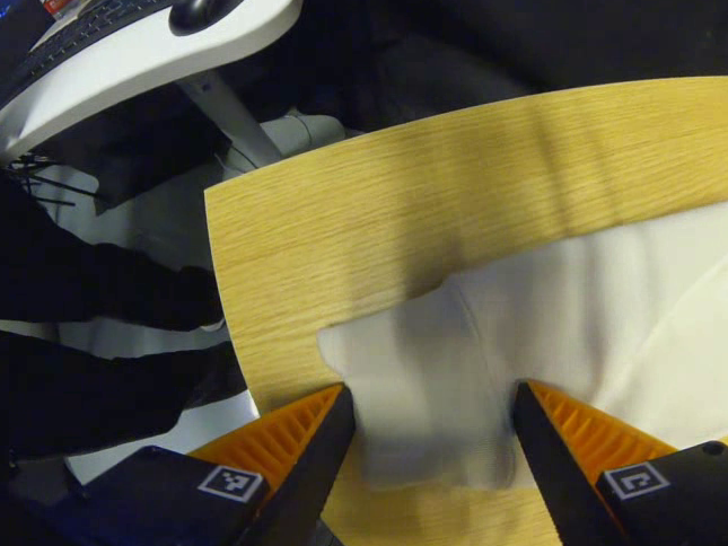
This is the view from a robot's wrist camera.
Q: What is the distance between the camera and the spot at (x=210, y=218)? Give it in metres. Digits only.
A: 0.167
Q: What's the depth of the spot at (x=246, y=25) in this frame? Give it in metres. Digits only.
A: 0.190
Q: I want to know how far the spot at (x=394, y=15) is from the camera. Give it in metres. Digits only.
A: 0.625
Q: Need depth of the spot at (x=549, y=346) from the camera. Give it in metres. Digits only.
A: 0.129
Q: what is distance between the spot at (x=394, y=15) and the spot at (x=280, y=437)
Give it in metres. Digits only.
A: 0.892
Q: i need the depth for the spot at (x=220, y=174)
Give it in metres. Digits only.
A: 1.066
